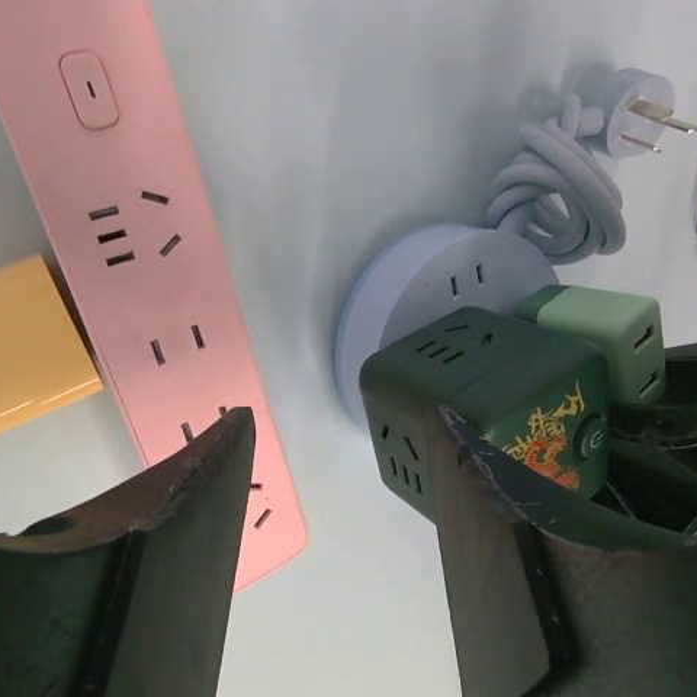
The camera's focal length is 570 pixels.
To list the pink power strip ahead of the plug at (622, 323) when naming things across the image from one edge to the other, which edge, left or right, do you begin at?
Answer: left
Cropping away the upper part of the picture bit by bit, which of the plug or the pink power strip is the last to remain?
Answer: the plug
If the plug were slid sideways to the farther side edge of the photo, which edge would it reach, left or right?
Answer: left
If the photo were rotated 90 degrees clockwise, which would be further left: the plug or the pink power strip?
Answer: the plug
